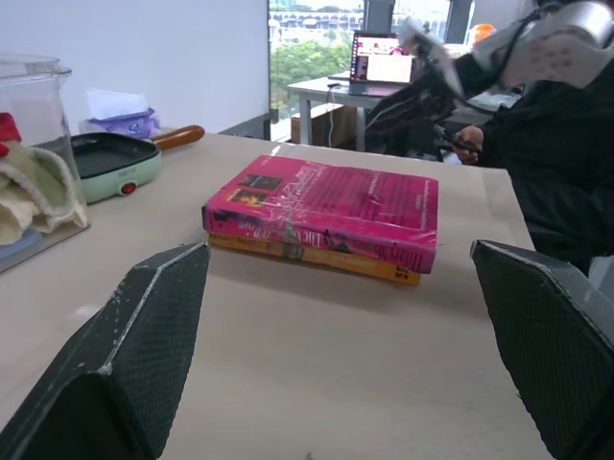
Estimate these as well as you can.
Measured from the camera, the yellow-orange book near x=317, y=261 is 38.8 centimetres away.
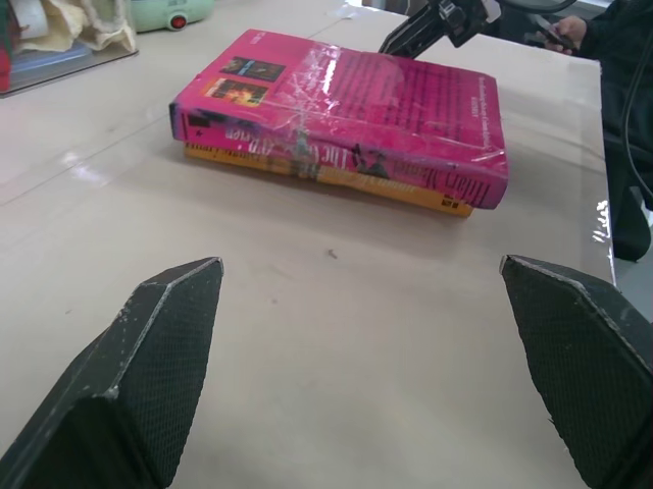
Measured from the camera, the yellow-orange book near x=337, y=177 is 28.4 centimetres away.
